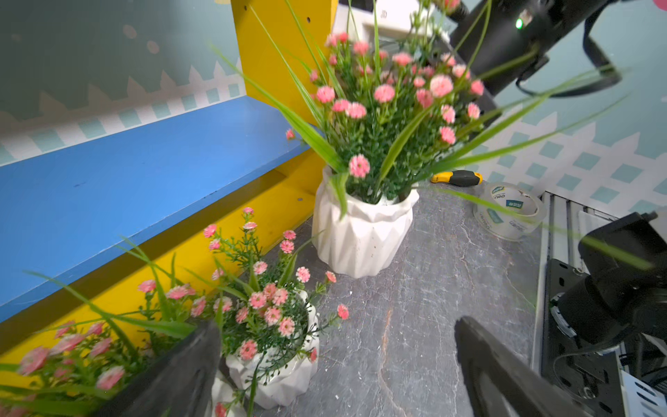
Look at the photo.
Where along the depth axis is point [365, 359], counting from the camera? 268 mm
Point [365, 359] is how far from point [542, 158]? 539 mm
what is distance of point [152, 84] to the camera 478 mm
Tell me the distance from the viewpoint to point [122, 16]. 408 mm
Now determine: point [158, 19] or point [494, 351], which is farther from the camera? point [158, 19]
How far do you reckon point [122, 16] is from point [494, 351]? 643 mm
